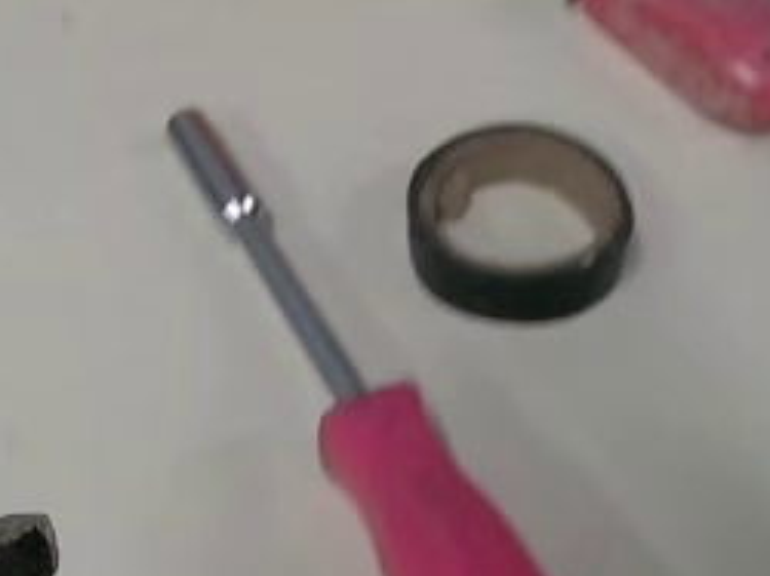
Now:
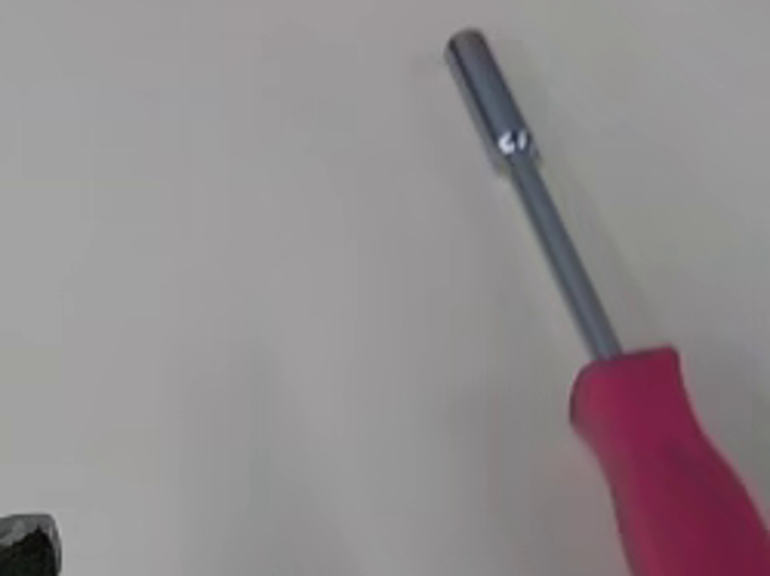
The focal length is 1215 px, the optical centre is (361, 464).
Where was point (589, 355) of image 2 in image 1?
[331, 399]
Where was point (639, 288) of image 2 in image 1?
[395, 334]
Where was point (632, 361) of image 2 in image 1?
[374, 400]
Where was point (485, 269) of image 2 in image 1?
[243, 322]
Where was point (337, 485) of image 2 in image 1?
[81, 540]
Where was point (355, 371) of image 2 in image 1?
[107, 426]
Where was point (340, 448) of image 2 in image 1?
[87, 503]
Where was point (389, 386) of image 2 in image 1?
[140, 440]
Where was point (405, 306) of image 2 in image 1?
[161, 361]
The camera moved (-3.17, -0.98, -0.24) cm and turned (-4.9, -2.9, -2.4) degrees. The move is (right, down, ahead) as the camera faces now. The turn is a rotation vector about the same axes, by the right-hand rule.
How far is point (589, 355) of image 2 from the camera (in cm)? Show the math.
Match in image 1: (331, 399)
Lens distortion: small
Without the rotation = (331, 399) rotated by (4.9, 2.9, 2.4) degrees = (397, 294)
Shift in x = 397 - 589 = -192 px
Pixels from centre = 397 - 361 = 36 px
Depth = (focal length * move right - pixels from centre * move ahead) / shift = (1215 * (-3.17) - 36 * (-0.24)) / (-192) = (-3851.55 - (-8.64)) / (-192) = -3842.91 / (-192) = 20.0 cm
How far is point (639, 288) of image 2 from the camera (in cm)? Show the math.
Match in image 1: (395, 334)
Lens distortion: small
Without the rotation = (395, 334) rotated by (4.9, 2.9, 2.4) degrees = (465, 230)
Shift in x = 465 - 639 = -174 px
Pixels from centre = 465 - 361 = 104 px
Depth = (focal length * move right - pixels from centre * move ahead) / shift = (1215 * (-3.17) - 104 * (-0.24)) / (-174) = (-3851.55 - (-24.96)) / (-174) = -3826.59 / (-174) = 22.0 cm
